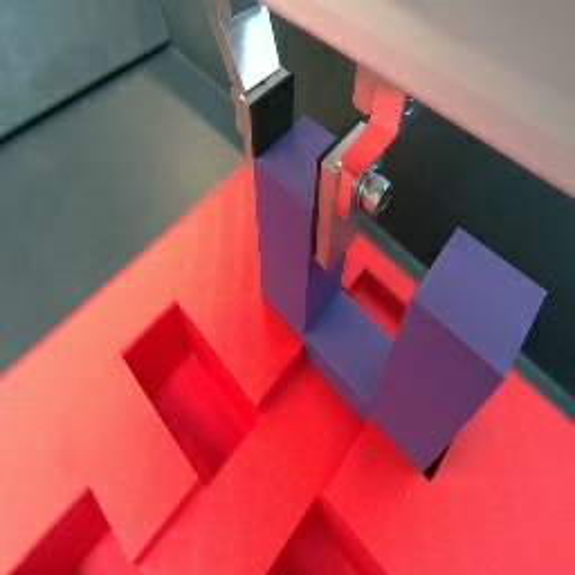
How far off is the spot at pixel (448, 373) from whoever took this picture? Close to 11.3 cm.
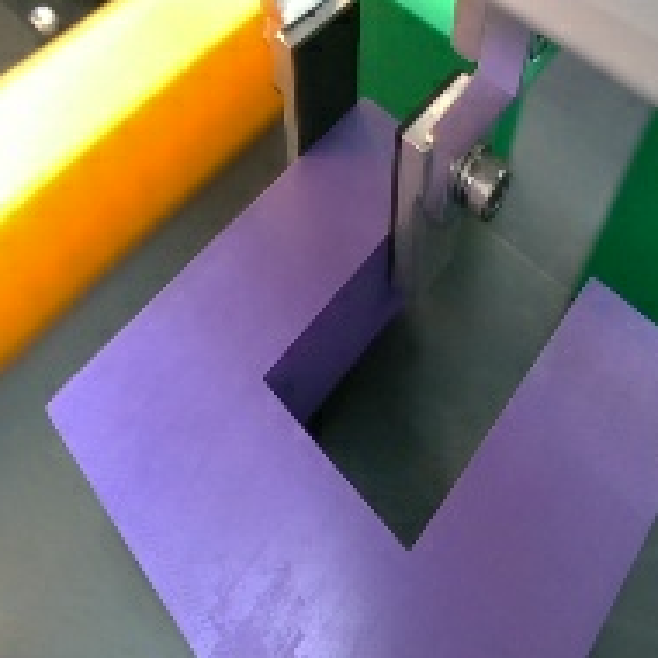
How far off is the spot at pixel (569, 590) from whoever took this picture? Close to 10.0 cm.
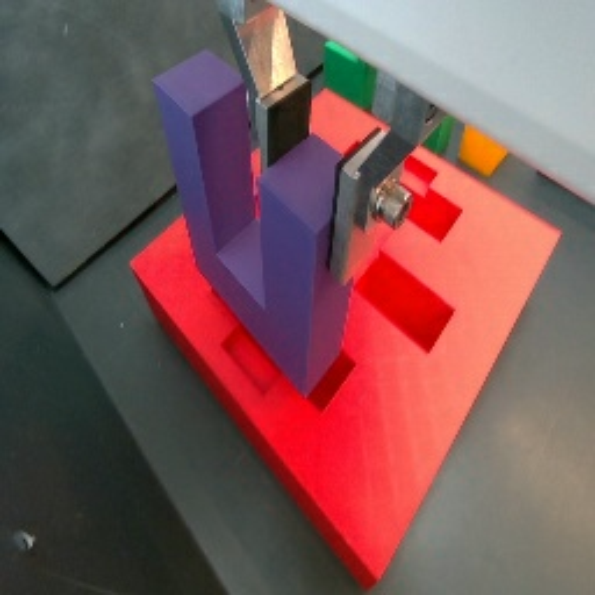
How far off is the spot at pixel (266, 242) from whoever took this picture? Close to 15.4 cm.
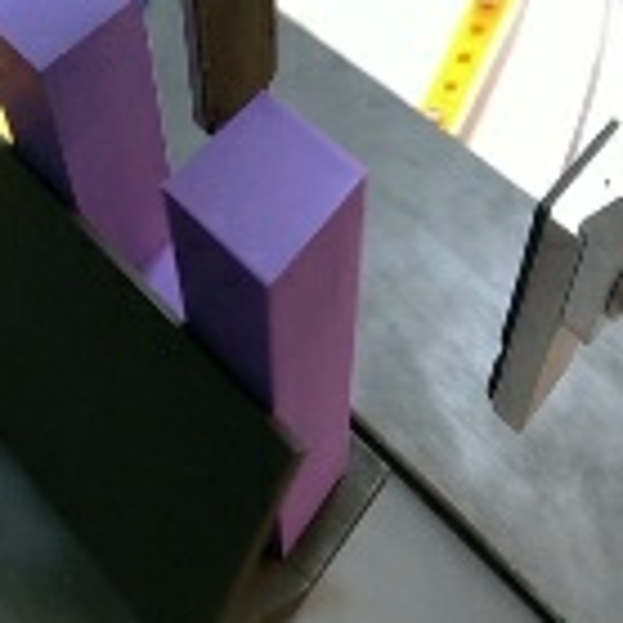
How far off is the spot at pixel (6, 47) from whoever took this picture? Close to 16.5 cm.
